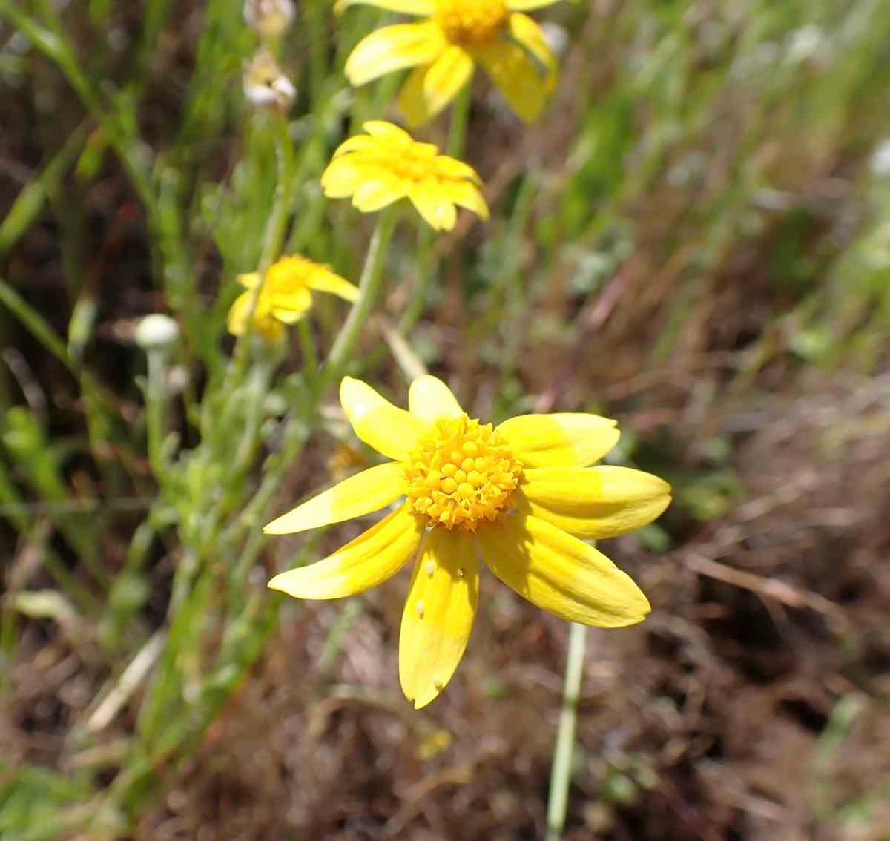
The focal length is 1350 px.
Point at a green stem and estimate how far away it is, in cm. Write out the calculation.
Pixel: (424, 228)
Edge pixels: (406, 334), (471, 81)
Apparent size = sqrt((471 - 406)^2 + (334 - 81)^2) = 261 px
Actual size ≈ 3.5 cm
Distance from the camera = focal length * actual size / apparent size = 1350 * 3.5 / 261 = 18.1 cm
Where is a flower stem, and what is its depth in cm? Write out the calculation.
Pixel: (365, 297)
Edge pixels: (319, 391), (393, 208)
Apparent size = sqrt((393 - 319)^2 + (391 - 208)^2) = 197 px
Actual size ≈ 2.2 cm
Distance from the camera = focal length * actual size / apparent size = 1350 * 2.2 / 197 = 15.1 cm
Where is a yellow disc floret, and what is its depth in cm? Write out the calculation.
Pixel: (461, 473)
Edge pixels: (412, 506), (506, 443)
Apparent size = sqrt((506 - 412)^2 + (506 - 443)^2) = 113 px
Actual size ≈ 1.2 cm
Distance from the camera = focal length * actual size / apparent size = 1350 * 1.2 / 113 = 14.3 cm
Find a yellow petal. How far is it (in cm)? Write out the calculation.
Pixel: (437, 614)
Edge pixels: (417, 708), (455, 530)
Apparent size = sqrt((455 - 417)^2 + (708 - 530)^2) = 182 px
Actual size ≈ 1.9 cm
Distance from the camera = focal length * actual size / apparent size = 1350 * 1.9 / 182 = 14.1 cm
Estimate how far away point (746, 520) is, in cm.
24.0
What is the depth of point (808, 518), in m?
0.244
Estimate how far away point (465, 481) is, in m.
0.143
